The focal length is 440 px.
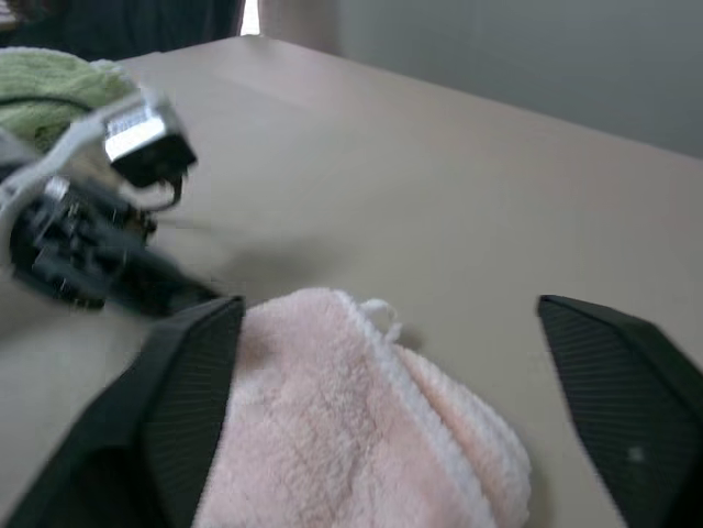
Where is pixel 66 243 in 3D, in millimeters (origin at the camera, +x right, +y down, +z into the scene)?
(-135, -10, 206)

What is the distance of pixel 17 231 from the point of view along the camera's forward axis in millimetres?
209

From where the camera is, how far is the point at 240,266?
0.990 ft

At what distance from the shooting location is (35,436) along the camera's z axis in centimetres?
21.3

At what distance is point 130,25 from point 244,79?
44.0cm

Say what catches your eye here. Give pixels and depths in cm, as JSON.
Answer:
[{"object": "towel", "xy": [339, 441], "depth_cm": 17.6}]

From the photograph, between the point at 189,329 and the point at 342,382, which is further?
the point at 342,382

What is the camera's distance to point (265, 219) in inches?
13.84

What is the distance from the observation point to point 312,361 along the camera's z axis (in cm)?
19.5

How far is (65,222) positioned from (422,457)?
19.6 cm

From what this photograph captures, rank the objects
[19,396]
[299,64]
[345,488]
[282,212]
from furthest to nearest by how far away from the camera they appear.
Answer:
[299,64] → [282,212] → [19,396] → [345,488]

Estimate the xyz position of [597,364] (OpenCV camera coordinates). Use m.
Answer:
(0.046, 0.018, 0.080)

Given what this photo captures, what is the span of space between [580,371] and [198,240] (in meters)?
0.29

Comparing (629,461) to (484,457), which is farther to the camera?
(484,457)

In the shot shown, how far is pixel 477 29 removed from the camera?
0.84 metres

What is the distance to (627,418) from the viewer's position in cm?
7.1

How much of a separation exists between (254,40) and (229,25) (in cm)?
15.5

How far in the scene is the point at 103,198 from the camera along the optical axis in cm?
22.8
